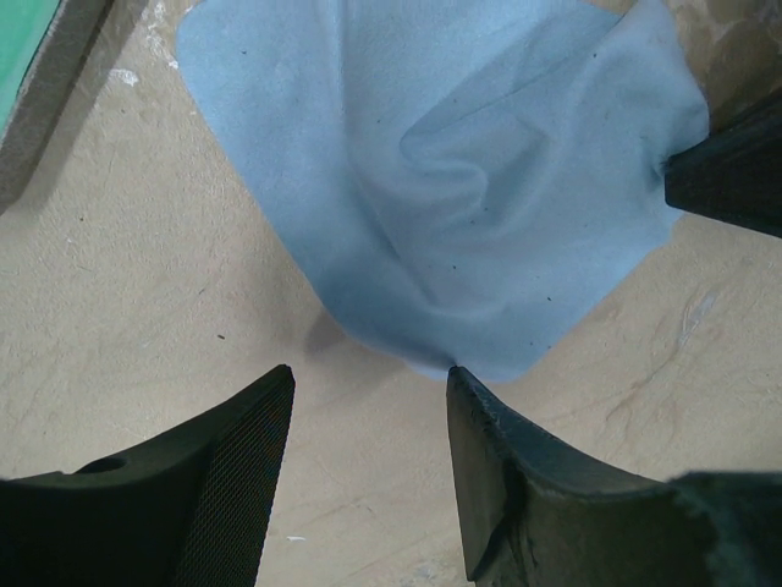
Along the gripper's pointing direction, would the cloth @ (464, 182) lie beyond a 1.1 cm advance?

Yes

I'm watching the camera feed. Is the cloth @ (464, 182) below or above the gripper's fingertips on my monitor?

Above

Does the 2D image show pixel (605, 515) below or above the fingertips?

Below

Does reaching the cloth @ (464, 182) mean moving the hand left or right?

right

